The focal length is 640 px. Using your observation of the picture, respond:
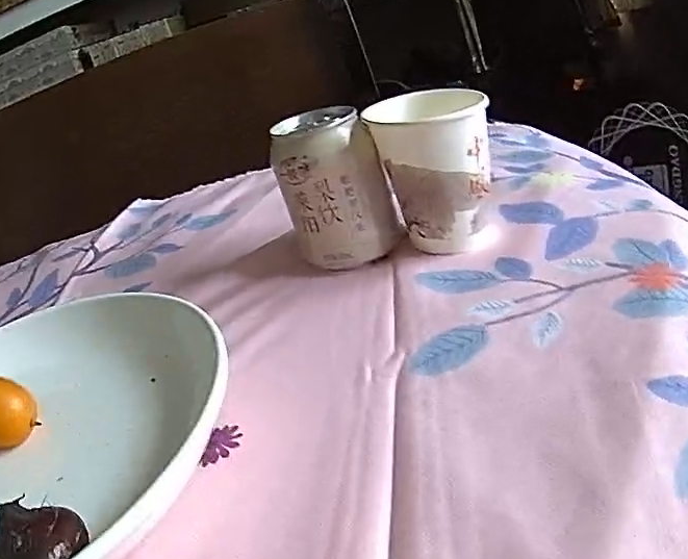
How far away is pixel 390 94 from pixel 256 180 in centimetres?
53.9

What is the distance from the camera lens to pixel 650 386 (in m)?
0.227

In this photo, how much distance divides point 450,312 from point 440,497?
11.8 cm

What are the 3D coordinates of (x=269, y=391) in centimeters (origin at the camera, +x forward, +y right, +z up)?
(29.5, -3.5, -5.2)

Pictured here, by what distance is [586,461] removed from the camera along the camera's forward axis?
0.676 feet

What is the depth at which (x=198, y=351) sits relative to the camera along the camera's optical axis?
0.294m

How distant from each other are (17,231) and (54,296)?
76.6cm

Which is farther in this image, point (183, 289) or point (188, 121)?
point (188, 121)

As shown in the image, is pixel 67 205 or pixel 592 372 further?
pixel 67 205

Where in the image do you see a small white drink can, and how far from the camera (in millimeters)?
(333, 192), 367 millimeters

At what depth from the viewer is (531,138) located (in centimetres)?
51.0

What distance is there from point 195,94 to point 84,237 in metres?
0.583

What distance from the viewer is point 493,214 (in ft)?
1.308

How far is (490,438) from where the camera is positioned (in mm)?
230

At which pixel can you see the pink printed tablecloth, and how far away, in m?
(633,506), 0.184 m

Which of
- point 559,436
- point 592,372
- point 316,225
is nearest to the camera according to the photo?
point 559,436

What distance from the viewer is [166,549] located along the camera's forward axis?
21.7cm

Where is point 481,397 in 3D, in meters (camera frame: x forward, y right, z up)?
(0.252, 0.056, -0.044)

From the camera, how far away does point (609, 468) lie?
0.200 m
